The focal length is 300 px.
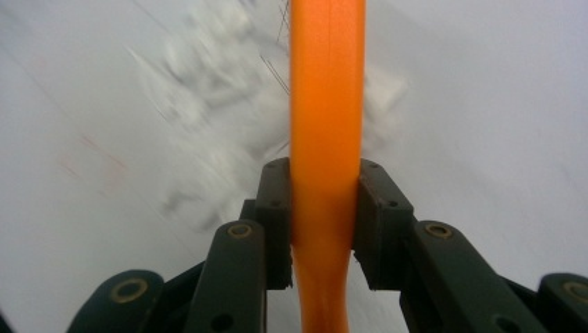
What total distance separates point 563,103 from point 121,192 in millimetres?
271

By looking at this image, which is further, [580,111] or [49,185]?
[49,185]

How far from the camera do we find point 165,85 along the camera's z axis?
20.4 centimetres

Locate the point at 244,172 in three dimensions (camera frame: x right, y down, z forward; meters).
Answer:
(-0.030, 0.004, 0.185)

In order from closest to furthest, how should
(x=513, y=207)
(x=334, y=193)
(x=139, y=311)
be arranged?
(x=139, y=311) → (x=334, y=193) → (x=513, y=207)

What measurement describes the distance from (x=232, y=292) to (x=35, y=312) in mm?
204

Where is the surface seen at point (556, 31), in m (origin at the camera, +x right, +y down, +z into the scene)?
(0.159, -0.082, 0.182)

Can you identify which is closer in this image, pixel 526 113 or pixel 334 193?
pixel 334 193

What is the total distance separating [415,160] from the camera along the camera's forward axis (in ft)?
0.57

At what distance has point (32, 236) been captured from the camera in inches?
7.52

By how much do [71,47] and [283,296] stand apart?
0.23 m

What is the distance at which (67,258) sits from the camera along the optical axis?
0.19 meters

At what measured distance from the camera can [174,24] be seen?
21.4 centimetres

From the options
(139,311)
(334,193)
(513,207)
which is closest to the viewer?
(139,311)

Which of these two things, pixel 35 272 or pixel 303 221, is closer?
pixel 303 221

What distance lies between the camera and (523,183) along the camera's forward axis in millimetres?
166

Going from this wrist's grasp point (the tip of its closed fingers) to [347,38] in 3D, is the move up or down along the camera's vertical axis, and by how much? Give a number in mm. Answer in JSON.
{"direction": "up", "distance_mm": 42}

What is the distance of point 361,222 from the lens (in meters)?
0.09

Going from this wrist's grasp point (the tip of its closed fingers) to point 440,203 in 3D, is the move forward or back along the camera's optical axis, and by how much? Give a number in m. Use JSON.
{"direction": "forward", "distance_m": 0.056}

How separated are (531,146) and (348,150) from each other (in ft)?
0.47

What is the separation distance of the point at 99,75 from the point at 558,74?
296 millimetres

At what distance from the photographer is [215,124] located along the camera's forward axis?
7.63 inches

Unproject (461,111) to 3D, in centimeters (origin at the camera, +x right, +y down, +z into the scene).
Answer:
(9.9, -3.2, 17.8)

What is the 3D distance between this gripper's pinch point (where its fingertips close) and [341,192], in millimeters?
22

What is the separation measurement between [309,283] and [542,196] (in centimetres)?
14.9

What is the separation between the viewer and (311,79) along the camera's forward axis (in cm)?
8.6

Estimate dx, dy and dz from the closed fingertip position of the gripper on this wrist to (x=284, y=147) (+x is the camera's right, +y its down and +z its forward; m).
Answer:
(-0.014, -0.018, 0.072)
